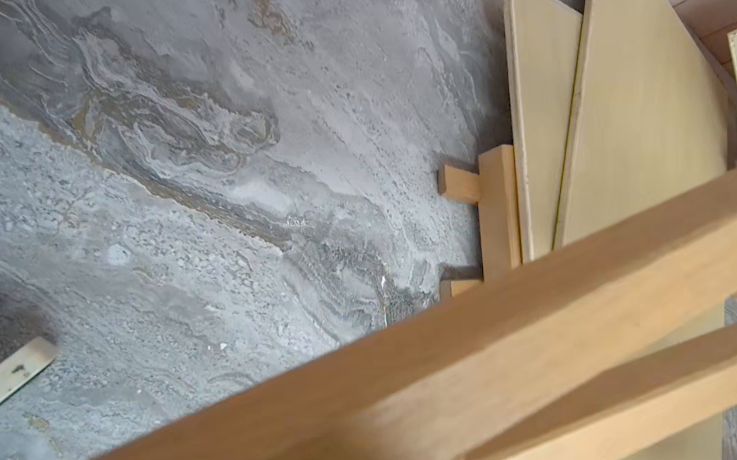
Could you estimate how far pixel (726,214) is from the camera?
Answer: Somewhere near 7.8 centimeters.
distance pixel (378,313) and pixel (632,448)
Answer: The distance is about 21.0 centimeters.
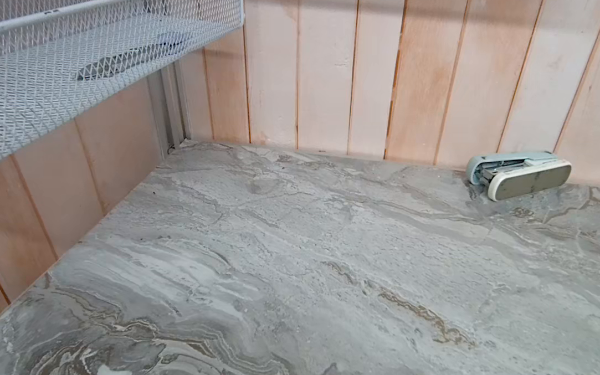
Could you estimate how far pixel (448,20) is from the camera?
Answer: Somewhere near 38.7 centimeters.
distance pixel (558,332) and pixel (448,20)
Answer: The distance is about 29.4 centimeters.
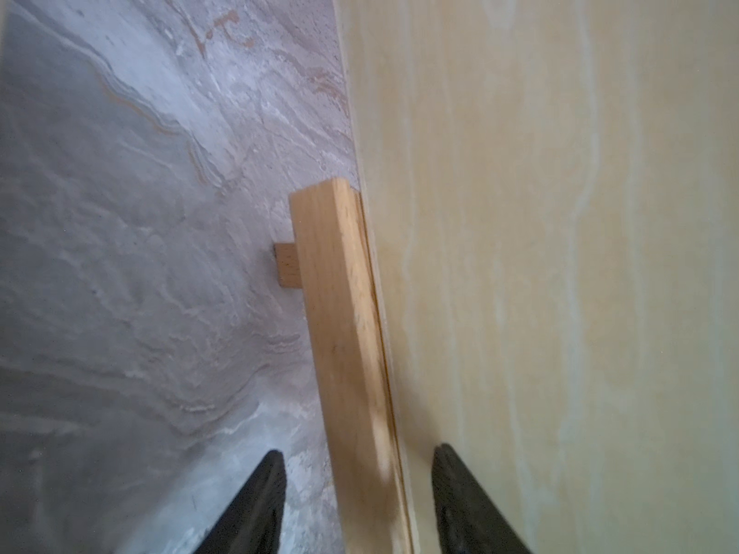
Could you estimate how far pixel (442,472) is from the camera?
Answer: Somewhere near 8.2 centimeters.
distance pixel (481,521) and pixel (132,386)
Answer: The distance is about 9.6 centimeters.
